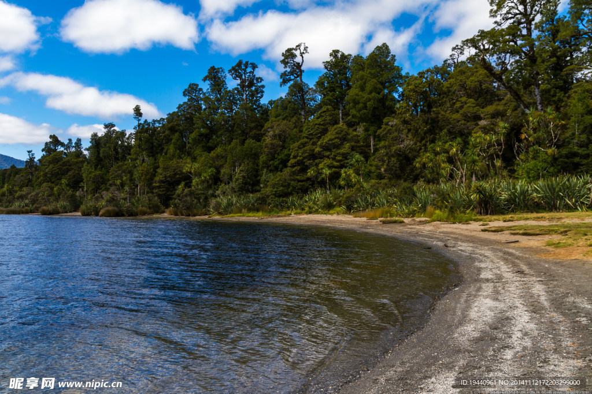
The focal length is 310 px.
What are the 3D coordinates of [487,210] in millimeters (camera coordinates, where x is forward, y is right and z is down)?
(22875, 13996, 992)

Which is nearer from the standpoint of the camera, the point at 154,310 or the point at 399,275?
the point at 154,310

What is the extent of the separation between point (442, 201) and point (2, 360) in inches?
1074

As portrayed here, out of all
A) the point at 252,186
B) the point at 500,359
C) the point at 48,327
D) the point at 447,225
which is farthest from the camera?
the point at 252,186

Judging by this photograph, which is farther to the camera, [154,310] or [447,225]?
[447,225]

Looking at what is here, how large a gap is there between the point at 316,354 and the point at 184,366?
2.05 meters

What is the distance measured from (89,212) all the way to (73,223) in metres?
25.5

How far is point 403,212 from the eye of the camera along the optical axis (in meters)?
29.4

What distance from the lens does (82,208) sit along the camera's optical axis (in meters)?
61.6

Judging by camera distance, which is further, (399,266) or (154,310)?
(399,266)

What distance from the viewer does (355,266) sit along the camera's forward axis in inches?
465

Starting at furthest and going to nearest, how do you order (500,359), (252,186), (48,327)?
(252,186), (48,327), (500,359)

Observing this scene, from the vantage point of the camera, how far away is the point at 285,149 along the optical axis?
58.6 m

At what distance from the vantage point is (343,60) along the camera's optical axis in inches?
2501

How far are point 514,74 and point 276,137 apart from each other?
37.8 meters

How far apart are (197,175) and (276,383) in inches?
2466

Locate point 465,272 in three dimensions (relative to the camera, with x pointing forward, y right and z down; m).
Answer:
(9.88, 5.35, 2.40)

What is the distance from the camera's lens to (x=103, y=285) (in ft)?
32.9

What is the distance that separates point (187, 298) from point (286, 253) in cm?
773

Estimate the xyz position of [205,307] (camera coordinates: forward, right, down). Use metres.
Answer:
(7.62, -2.20, 2.69)

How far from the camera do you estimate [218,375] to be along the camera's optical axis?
4.50 m

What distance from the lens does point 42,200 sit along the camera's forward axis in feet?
258

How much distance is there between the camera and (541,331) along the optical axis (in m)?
4.91
